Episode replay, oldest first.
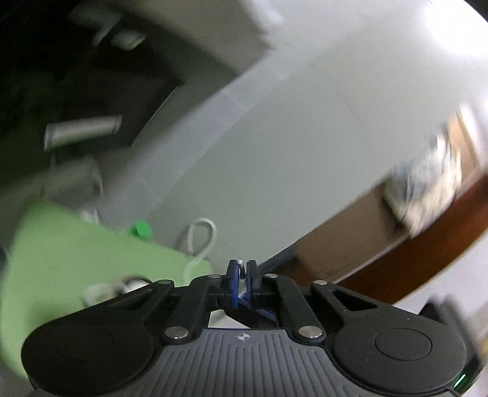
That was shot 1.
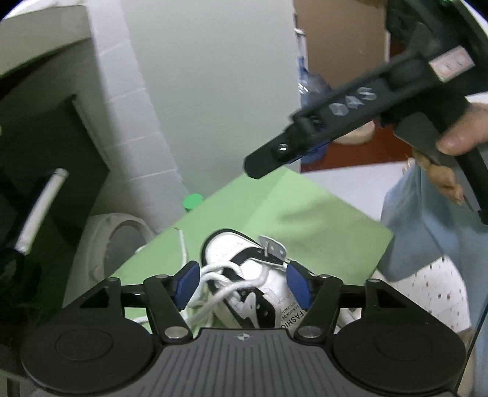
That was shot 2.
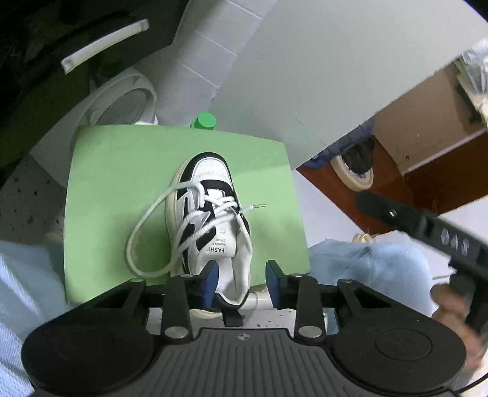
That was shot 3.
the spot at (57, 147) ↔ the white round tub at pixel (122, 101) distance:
7.0 inches
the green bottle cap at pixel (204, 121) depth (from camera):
19.5 inches
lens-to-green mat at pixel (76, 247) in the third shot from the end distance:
12.5 inches
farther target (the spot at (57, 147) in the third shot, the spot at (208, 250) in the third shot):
The spot at (57, 147) in the third shot
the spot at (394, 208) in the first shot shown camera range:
59.0 inches
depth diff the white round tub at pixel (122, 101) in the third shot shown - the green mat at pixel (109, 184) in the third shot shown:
3.0 inches
